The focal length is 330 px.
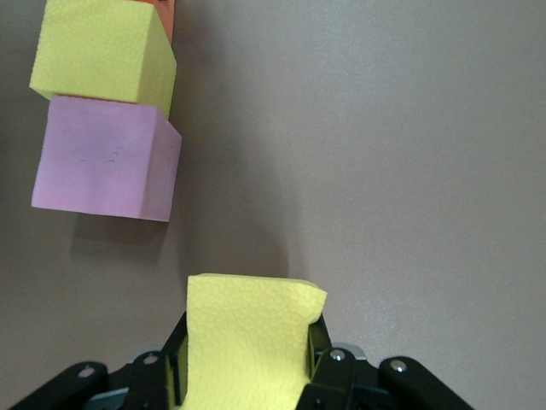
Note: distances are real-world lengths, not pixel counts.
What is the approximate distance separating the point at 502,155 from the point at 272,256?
0.571ft

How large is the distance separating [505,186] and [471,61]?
0.304ft

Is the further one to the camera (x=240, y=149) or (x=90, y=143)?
(x=240, y=149)

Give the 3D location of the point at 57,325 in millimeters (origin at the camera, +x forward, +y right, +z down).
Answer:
(228, -152, 83)

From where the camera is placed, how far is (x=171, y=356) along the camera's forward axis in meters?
0.119

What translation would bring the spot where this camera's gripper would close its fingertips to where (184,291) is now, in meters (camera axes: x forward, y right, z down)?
(0.063, -0.051, -0.001)

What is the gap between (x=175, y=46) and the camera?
0.249 metres

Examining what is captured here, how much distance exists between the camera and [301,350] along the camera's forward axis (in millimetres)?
132

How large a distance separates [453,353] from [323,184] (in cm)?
14.0

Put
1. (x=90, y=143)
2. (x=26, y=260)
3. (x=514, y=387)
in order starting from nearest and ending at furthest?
(x=90, y=143), (x=514, y=387), (x=26, y=260)

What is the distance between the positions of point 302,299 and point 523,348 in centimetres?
17.7

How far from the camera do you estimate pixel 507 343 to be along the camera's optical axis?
21.4 cm

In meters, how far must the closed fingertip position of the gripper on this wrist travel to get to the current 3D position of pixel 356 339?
0.090

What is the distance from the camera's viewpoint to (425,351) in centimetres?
21.6

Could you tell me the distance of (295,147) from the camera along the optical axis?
0.235 m

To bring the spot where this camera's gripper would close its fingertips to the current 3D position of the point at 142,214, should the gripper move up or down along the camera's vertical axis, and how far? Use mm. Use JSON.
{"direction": "up", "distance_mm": 55}

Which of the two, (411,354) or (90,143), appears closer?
(90,143)

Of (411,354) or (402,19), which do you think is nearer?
(411,354)

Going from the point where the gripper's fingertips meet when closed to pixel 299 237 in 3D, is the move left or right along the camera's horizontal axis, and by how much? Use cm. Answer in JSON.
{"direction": "right", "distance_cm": 2.7}

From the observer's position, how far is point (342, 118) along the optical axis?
235mm

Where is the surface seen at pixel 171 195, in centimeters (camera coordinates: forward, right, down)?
(23.1, -7.2, -0.8)

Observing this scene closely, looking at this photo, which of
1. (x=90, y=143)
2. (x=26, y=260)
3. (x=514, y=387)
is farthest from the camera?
(x=26, y=260)

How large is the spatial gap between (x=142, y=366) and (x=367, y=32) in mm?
251

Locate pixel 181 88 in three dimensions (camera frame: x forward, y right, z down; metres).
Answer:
(0.244, -0.070, -0.087)

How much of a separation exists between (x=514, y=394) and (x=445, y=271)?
3.41 inches

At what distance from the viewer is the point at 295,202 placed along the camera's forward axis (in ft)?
0.755

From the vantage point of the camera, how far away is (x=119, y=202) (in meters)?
0.175
